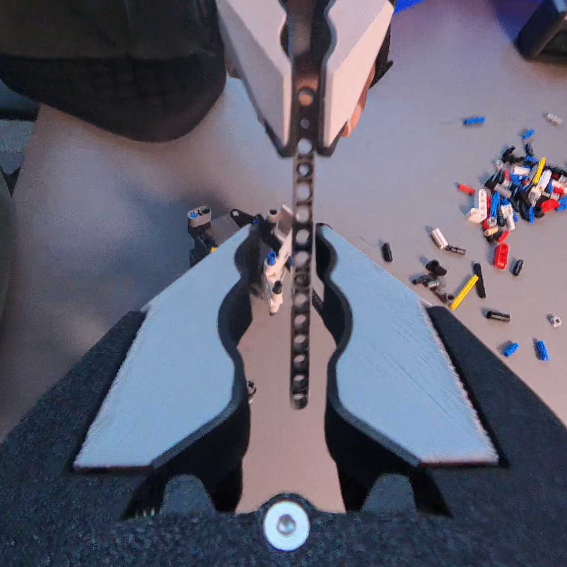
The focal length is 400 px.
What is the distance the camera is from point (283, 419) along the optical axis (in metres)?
0.261

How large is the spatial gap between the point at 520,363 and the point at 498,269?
0.080m

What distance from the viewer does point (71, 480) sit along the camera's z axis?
0.063 metres

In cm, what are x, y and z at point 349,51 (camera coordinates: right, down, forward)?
(2.2, -7.8, 13.1)

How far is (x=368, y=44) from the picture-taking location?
13.6 centimetres

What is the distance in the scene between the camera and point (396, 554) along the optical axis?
5.0 cm

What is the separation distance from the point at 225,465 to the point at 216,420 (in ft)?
0.036

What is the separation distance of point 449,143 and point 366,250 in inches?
6.35

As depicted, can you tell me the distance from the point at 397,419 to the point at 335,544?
0.083 ft

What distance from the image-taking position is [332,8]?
0.137 meters

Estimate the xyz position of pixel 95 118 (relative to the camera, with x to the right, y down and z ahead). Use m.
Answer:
(-0.148, -0.131, 0.314)

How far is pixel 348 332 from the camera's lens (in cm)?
9.4

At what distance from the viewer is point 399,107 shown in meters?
0.393

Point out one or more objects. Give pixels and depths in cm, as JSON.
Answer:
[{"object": "long dark grey holed beam", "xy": [301, 335], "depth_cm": 13.6}, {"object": "grey table", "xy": [407, 155], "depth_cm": 37.0}]

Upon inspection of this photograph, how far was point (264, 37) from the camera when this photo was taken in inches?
5.19
